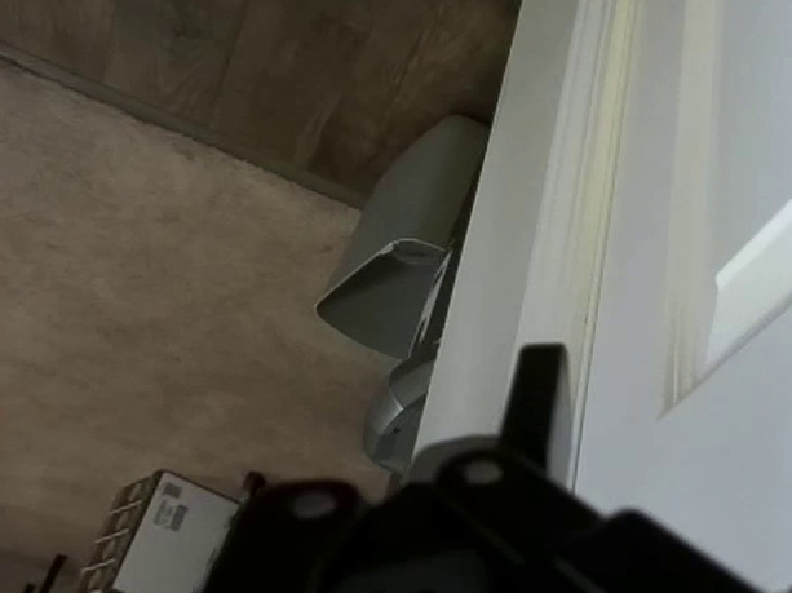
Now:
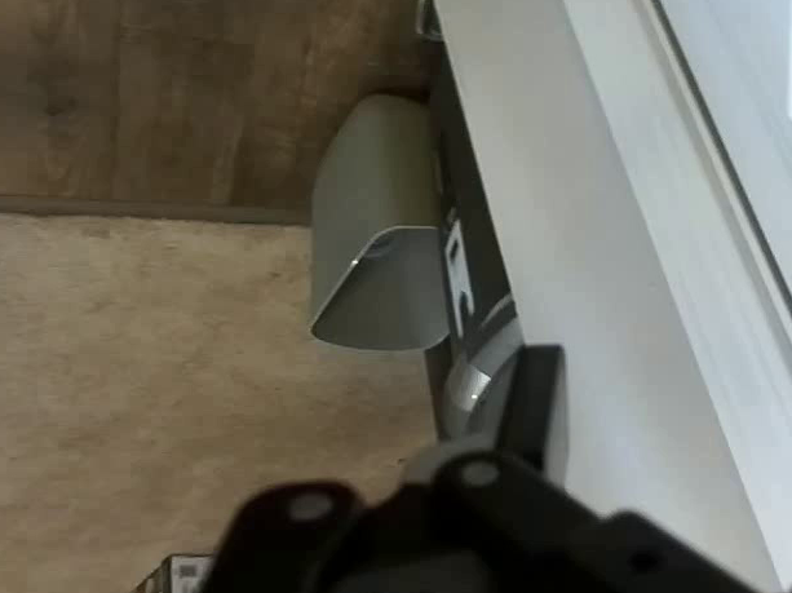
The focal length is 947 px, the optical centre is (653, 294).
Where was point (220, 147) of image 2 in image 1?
[312, 115]
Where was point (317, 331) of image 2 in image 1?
[322, 310]
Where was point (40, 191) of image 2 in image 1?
[147, 98]
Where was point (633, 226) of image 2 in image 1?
[515, 303]
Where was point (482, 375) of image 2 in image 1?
[397, 402]
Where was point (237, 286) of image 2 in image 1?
[291, 244]
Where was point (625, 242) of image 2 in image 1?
[507, 316]
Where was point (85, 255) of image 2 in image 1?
[168, 168]
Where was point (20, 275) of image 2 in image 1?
[107, 165]
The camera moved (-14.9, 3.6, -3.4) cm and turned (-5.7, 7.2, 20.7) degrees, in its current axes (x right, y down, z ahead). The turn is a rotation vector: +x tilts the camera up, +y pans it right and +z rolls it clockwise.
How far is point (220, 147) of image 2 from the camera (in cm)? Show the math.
Same point in image 1: (312, 115)
Lens distortion: small
Corrected for the turn = (312, 115) rotated by (5.7, -7.2, -20.7) degrees = (102, 170)
Disparity in x = 102 - 220 = -118 px
Pixels from centre = 102 - 653 = -551 px
Depth = (focal length · move right - pixels from centre · move ahead) / disparity = (947 · (-14.9) - (-551) · (-3.4)) / (-118) = (-14110.3 - 1873.4) / (-118) = -15983.7 / (-118) = 135.5 cm
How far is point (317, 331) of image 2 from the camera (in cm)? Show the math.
Same point in image 1: (322, 310)
Lens distortion: small
Corrected for the turn = (322, 310) rotated by (5.7, -7.2, -20.7) degrees = (197, 360)
Disparity in x = 197 - 317 = -120 px
Pixels from centre = 197 - 653 = -456 px
Depth = (focal length · move right - pixels from centre · move ahead) / disparity = (947 · (-14.9) - (-456) · (-3.4)) / (-120) = (-14110.3 - 1550.4) / (-120) = -15660.7 / (-120) = 130.5 cm
